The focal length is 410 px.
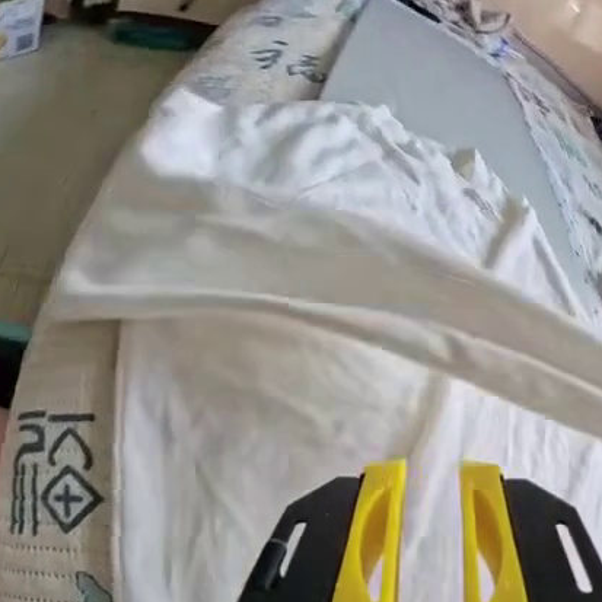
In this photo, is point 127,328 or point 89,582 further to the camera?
point 127,328

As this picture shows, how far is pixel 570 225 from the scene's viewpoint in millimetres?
749

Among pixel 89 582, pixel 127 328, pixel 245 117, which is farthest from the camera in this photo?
pixel 245 117

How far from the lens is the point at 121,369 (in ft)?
0.896

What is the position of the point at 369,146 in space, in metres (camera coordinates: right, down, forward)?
(0.071, -0.191, 0.503)

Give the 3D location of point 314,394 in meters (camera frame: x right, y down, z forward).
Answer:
(0.009, 0.068, 0.305)

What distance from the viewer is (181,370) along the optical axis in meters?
0.282

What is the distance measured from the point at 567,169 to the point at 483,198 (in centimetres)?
65.5

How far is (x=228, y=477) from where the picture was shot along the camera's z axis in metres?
0.249

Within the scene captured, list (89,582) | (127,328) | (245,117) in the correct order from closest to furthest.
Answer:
(89,582) → (127,328) → (245,117)

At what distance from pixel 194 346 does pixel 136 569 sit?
0.150 m

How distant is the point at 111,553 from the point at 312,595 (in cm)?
19.8

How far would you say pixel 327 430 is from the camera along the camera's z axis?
292 mm

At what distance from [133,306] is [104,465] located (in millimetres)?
104

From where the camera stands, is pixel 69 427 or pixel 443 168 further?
pixel 443 168

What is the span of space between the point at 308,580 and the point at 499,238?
0.531 meters

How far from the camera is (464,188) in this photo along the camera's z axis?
1.797 feet

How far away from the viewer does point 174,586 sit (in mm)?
200

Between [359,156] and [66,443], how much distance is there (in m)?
0.403

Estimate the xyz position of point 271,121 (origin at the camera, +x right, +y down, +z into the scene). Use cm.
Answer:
(-4.1, -20.1, 46.6)

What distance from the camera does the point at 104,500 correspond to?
0.223 metres

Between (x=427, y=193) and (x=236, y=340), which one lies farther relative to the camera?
(x=427, y=193)

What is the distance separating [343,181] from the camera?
44.3 centimetres
